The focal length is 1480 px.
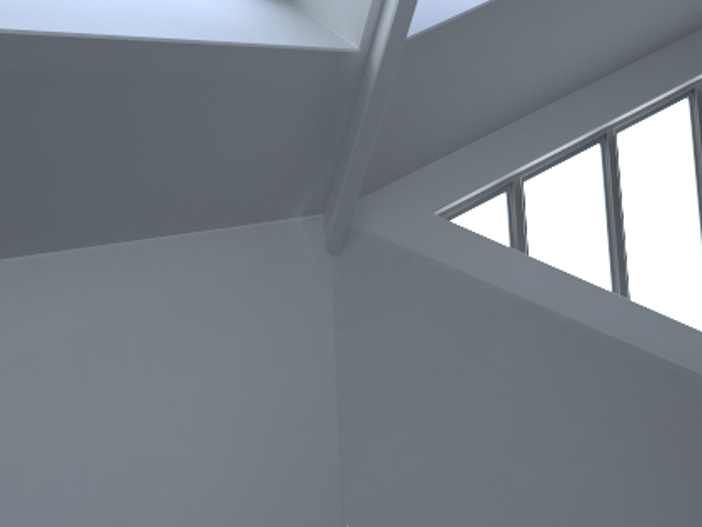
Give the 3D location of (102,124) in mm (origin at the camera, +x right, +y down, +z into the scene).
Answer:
(-1875, -1043, 11402)

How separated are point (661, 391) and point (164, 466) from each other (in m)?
6.50

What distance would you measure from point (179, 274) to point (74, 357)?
177cm

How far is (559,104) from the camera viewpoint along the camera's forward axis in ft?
55.8

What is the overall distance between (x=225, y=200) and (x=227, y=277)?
706 millimetres

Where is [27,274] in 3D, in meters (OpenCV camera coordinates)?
(-2.49, 0.09, 11.56)

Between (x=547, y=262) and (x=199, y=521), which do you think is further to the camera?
(x=547, y=262)

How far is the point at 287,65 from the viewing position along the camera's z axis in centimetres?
1313

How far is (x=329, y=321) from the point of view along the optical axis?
15.4 meters

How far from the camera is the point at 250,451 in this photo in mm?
13625

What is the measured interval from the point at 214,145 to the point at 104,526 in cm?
344

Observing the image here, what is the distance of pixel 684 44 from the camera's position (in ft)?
58.4

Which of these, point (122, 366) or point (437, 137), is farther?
point (437, 137)

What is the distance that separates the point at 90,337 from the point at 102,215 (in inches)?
40.3

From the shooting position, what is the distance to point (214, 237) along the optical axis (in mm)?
13832

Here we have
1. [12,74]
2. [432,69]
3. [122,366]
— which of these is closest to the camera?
[12,74]

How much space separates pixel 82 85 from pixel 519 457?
22.8 feet

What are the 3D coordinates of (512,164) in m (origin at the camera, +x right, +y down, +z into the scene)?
(1.81, -1.10, 16.63)

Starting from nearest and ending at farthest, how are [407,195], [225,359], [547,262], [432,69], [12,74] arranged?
1. [12,74]
2. [225,359]
3. [432,69]
4. [407,195]
5. [547,262]

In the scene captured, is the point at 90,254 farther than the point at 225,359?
No

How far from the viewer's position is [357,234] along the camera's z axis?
15794mm

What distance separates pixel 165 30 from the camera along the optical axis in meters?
11.6

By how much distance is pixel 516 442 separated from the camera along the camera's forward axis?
51.7 feet
